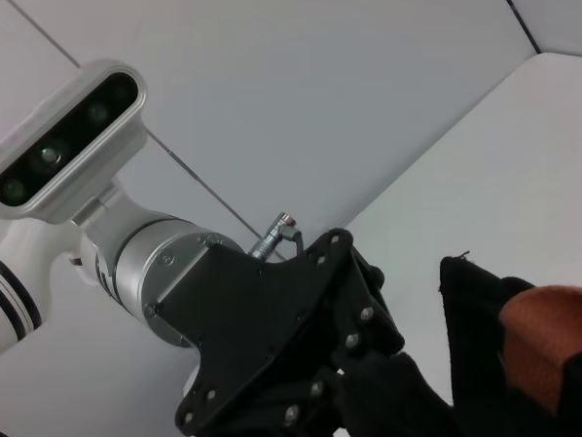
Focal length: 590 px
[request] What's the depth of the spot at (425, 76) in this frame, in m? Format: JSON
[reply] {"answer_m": 0.74}
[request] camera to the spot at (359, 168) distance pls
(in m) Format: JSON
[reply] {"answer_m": 0.76}
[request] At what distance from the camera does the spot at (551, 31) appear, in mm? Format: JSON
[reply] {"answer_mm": 734}
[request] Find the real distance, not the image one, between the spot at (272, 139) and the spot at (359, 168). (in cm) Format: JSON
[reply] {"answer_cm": 13}
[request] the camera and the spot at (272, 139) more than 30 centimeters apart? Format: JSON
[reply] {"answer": true}
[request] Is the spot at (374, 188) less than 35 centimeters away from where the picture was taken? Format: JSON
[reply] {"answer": false}
